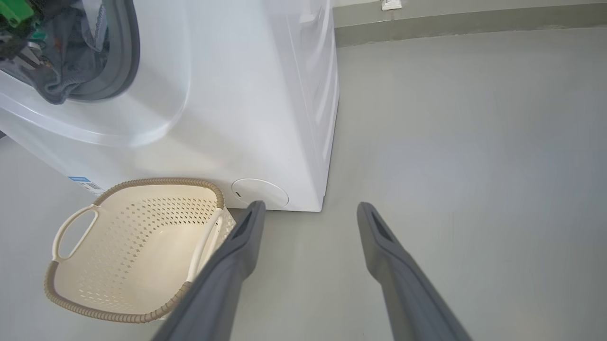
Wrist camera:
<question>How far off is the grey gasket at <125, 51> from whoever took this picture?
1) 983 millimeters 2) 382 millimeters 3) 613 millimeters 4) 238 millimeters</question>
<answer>4</answer>
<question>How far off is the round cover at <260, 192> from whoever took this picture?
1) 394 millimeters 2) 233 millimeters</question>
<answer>1</answer>
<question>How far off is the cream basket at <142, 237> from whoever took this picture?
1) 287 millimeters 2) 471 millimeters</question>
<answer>2</answer>
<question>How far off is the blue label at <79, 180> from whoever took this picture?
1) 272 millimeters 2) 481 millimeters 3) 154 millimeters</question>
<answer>2</answer>
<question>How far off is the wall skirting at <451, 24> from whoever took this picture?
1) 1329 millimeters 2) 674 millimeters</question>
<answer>2</answer>
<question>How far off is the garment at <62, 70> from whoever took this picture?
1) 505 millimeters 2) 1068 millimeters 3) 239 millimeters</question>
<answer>3</answer>
